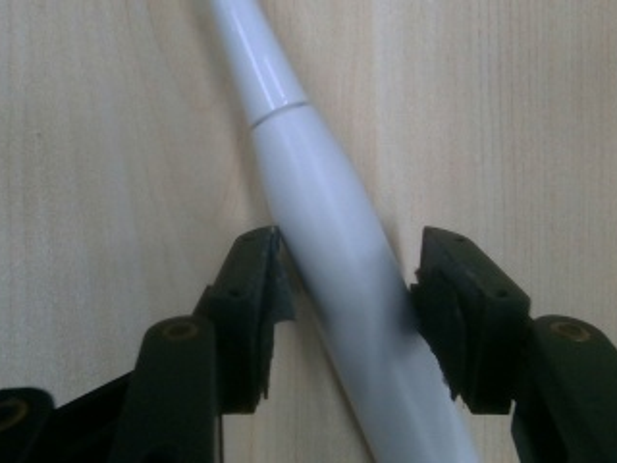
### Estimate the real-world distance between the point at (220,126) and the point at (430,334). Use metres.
Approx. 0.072 metres

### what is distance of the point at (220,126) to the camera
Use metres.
Approx. 0.109 metres

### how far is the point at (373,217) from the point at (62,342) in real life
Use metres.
Approx. 0.087 metres

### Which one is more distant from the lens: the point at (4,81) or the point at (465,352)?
The point at (4,81)

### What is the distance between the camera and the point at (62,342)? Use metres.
Approx. 0.110 metres

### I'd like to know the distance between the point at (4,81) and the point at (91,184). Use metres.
Approx. 0.032 metres

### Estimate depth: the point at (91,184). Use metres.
Approx. 0.107 metres

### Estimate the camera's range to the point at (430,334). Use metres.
Approx. 0.085 metres

